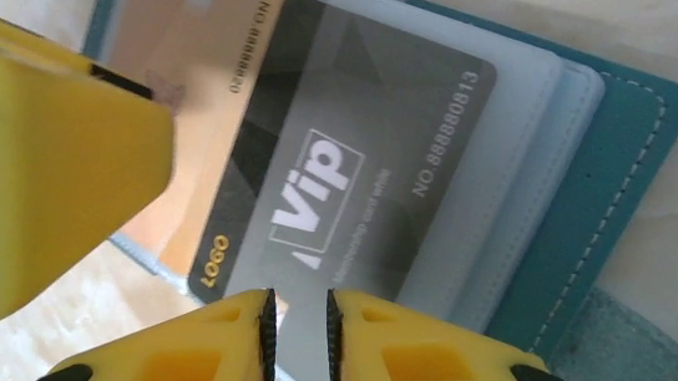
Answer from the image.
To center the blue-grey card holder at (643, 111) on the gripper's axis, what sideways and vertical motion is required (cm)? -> It's 6.3 cm right and 3.6 cm up.
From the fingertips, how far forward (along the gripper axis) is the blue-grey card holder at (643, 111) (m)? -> About 0.013 m along the axis.
